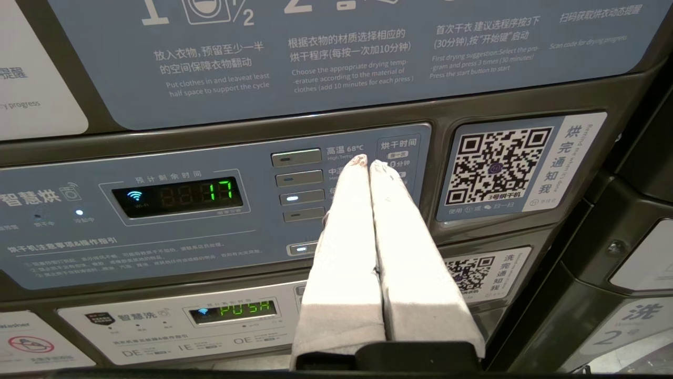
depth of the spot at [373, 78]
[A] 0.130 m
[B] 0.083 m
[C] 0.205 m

[C] 0.205 m

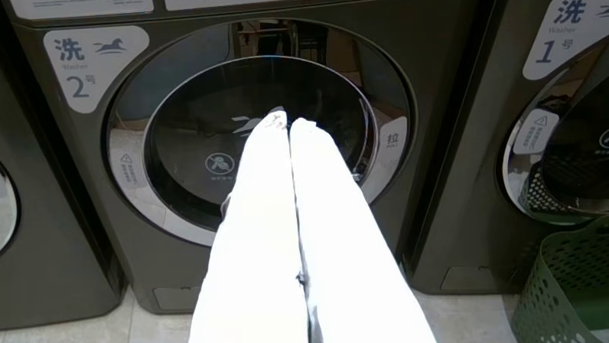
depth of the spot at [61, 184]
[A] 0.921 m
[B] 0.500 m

[A] 0.921 m

